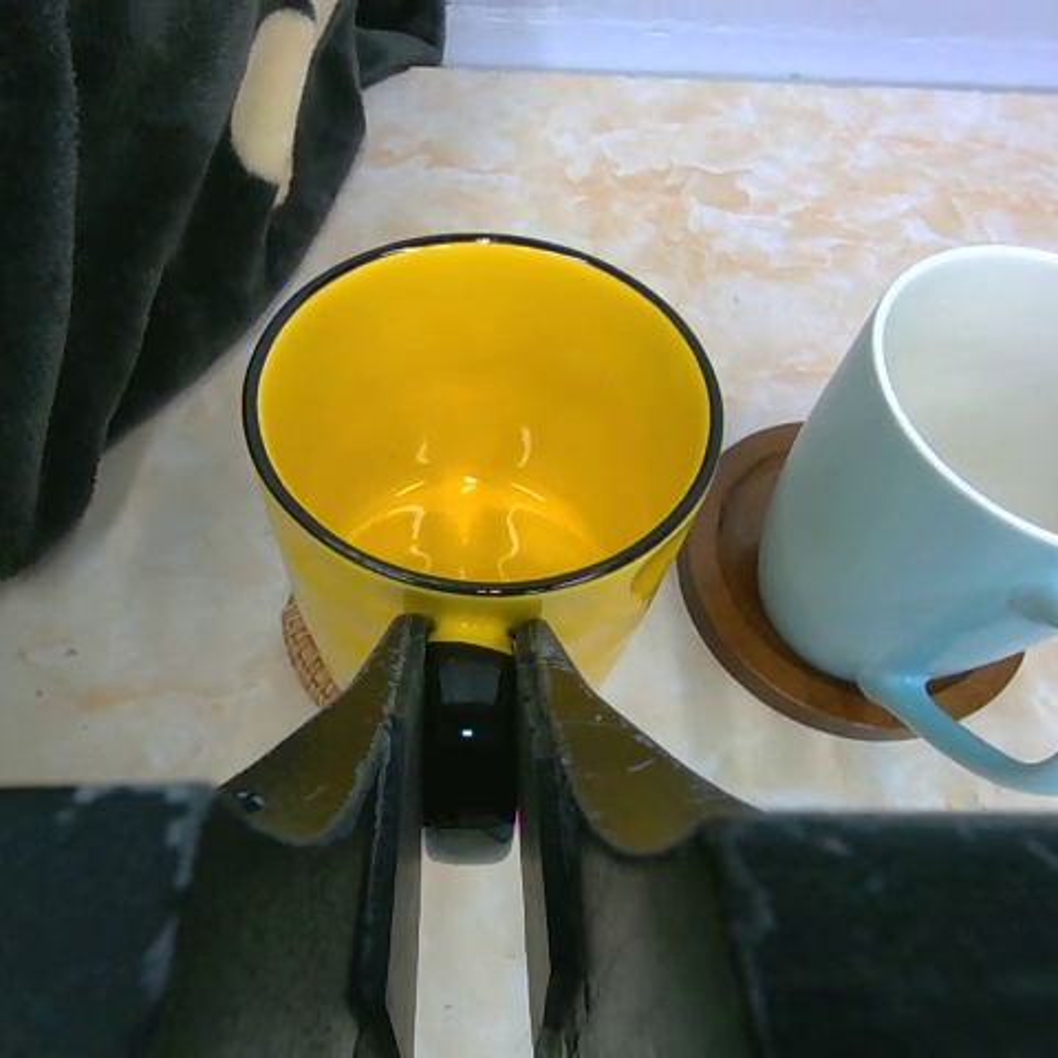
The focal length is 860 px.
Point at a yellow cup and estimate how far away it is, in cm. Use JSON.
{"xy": [486, 419], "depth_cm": 20.7}
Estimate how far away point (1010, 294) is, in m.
0.201
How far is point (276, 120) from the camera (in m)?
0.268
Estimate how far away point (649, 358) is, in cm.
17.4
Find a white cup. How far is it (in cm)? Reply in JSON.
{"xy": [966, 508], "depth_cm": 16.3}
